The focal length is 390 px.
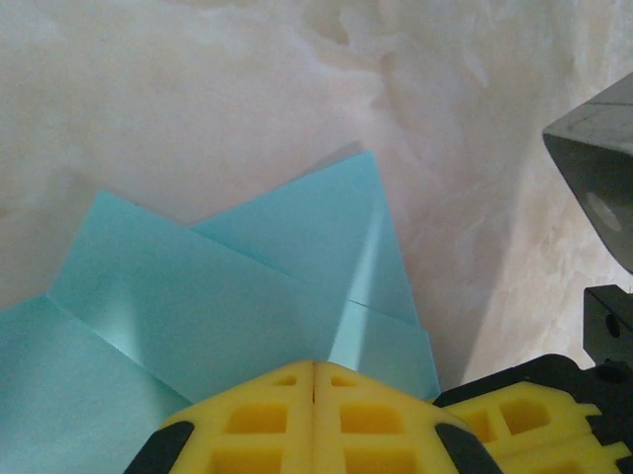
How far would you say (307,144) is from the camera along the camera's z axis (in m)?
0.095

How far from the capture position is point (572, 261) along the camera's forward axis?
192mm

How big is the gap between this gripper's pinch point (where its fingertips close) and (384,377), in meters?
0.026

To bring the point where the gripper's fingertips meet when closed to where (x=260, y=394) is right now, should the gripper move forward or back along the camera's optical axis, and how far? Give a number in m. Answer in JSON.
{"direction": "back", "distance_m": 0.019}

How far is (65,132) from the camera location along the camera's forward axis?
0.066 m

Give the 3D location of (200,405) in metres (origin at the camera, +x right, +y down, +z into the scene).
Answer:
(-0.020, 0.030, 0.070)

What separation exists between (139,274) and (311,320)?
0.136ft

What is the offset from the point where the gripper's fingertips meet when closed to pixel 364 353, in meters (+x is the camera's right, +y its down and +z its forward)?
(0.014, -0.004, 0.012)

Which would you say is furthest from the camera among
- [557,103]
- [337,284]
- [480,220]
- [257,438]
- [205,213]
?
[557,103]

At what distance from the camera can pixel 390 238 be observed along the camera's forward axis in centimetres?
11.2

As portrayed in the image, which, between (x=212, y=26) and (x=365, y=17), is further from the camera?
(x=365, y=17)

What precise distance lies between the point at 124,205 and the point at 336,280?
5.3cm

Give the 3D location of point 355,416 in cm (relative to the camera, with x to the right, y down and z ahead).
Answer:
(0.9, 3.3, 7.3)

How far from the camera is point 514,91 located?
0.156 metres

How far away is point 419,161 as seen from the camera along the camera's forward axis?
12.1 cm

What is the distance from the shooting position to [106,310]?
0.069 m

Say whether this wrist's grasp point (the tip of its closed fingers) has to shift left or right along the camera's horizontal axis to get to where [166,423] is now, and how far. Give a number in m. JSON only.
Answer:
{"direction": "left", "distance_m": 0.025}

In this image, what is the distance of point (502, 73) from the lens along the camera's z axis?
0.493 feet

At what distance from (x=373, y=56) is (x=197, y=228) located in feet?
0.230

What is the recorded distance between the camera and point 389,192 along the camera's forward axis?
0.369ft

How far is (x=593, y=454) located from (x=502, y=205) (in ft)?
0.310

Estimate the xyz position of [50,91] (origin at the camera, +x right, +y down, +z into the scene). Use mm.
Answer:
(-43, -25, 64)

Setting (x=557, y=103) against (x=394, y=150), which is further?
(x=557, y=103)

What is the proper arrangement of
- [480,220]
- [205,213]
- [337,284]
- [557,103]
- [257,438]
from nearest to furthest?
[257,438] → [205,213] → [337,284] → [480,220] → [557,103]

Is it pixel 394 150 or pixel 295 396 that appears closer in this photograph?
pixel 295 396

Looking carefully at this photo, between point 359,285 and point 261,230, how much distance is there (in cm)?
3.3

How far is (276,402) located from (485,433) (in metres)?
0.059
